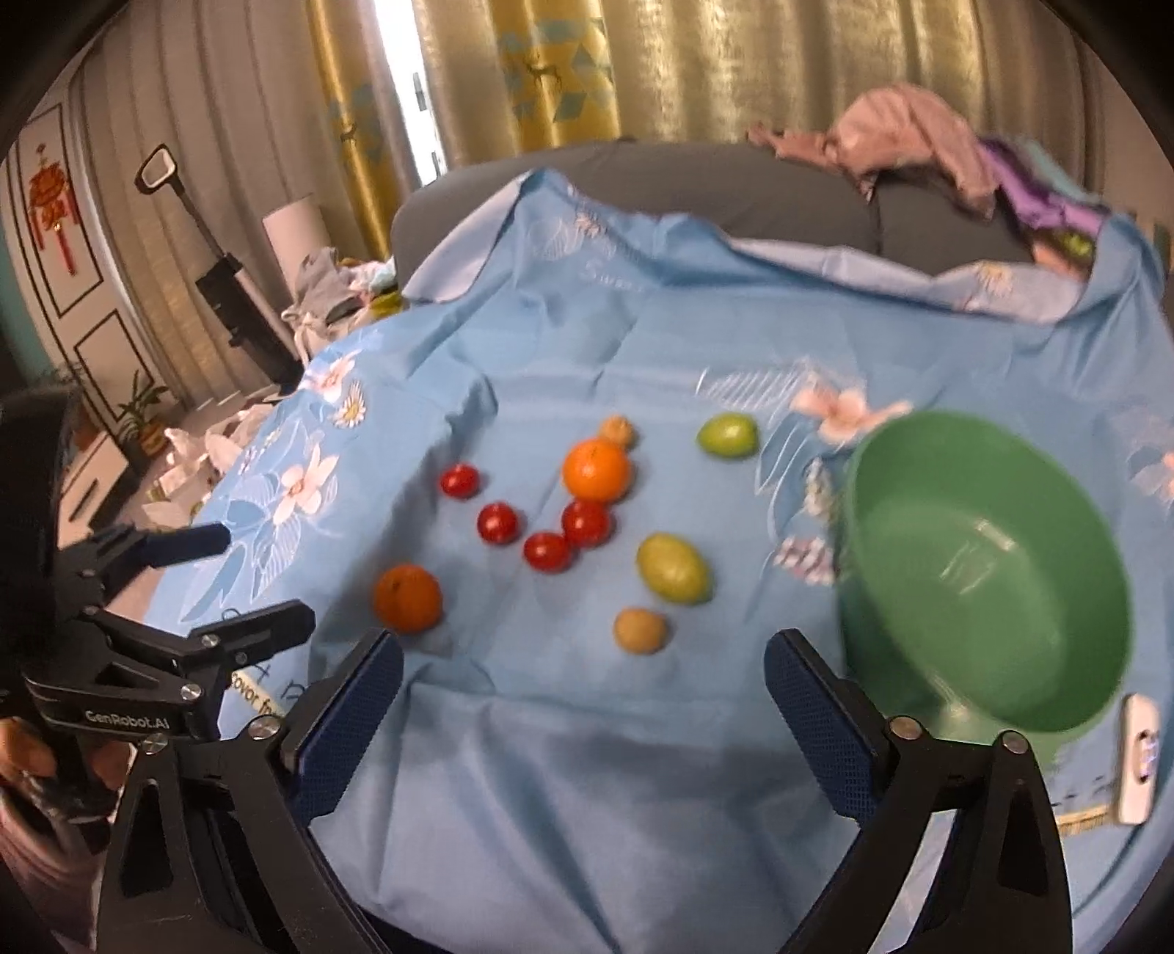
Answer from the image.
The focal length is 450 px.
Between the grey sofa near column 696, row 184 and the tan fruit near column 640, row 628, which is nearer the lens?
tan fruit
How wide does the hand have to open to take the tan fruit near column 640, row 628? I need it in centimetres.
2.9
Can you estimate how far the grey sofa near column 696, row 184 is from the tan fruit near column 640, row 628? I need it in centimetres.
57.7
